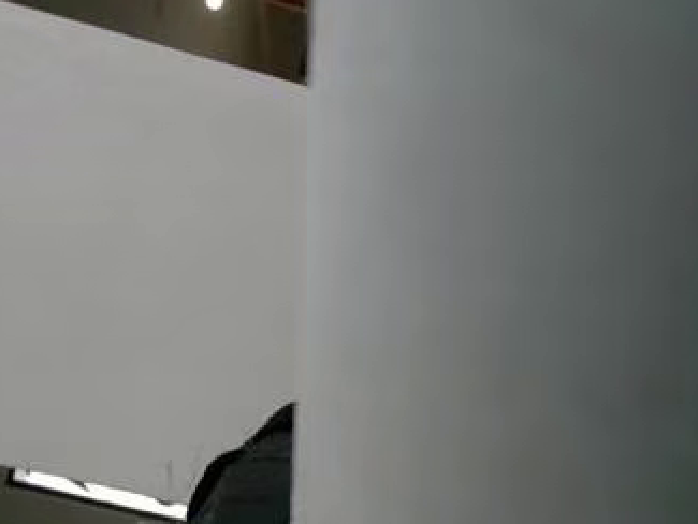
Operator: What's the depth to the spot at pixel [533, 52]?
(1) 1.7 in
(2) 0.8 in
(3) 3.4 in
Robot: 1
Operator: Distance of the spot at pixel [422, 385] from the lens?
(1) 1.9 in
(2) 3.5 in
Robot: 1
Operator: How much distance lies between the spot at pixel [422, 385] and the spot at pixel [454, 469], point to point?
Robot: 0.2 in
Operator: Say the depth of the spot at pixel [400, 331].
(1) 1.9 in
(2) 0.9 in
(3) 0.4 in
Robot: 1
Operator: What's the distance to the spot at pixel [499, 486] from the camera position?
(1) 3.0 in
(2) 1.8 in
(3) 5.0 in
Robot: 2
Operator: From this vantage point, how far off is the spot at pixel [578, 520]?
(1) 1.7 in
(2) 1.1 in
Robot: 1
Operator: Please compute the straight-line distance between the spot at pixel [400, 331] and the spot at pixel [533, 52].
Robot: 0.6 in
